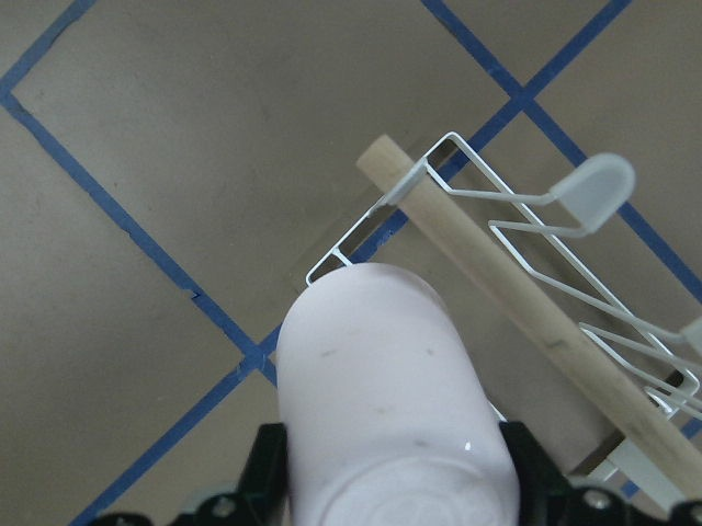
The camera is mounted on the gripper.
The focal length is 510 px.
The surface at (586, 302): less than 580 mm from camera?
yes
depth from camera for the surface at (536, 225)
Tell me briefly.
About 328 mm from the camera.
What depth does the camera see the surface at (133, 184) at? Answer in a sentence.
Its depth is about 330 mm.
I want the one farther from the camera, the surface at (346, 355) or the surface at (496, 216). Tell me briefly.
Probably the surface at (496, 216).
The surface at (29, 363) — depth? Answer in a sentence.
It's roughly 336 mm from the lens.
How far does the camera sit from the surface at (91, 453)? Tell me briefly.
339 mm.
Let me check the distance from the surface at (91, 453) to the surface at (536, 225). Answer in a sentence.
I get 329 mm.
